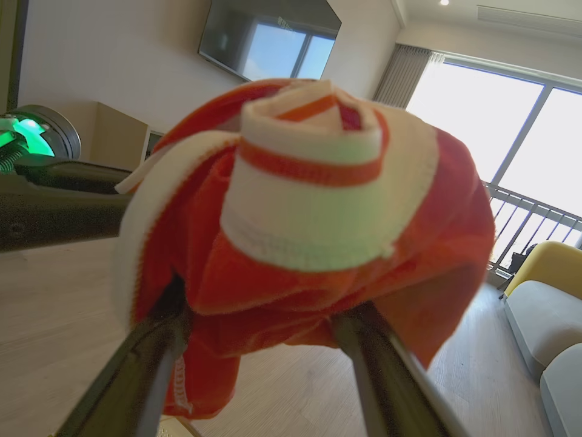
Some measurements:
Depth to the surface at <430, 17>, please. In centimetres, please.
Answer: 310.8 centimetres
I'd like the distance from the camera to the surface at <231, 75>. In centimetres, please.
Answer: 175.3 centimetres
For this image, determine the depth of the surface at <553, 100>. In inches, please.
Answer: 113.4 inches
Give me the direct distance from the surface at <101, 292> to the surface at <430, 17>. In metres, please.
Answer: 3.734 metres
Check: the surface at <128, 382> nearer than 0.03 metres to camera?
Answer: no
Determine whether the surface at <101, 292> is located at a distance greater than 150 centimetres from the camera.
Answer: no
